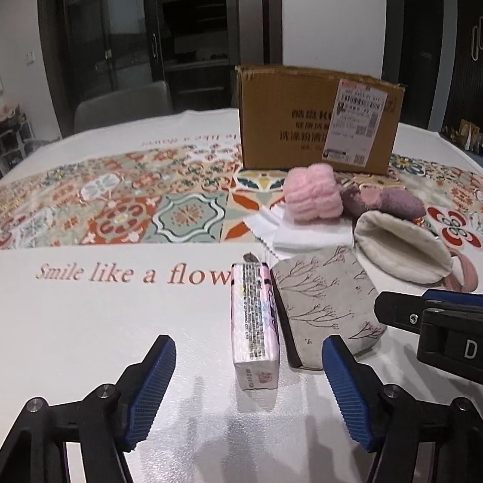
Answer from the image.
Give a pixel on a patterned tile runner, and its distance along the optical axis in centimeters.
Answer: column 101, row 207, 33cm
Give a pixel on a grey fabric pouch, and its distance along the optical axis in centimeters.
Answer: column 327, row 306, 19cm
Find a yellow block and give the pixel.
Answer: not found
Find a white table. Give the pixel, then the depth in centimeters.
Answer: column 80, row 344, 19cm
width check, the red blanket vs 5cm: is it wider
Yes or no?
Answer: not found
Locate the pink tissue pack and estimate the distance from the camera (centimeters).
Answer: column 254, row 318, 15cm
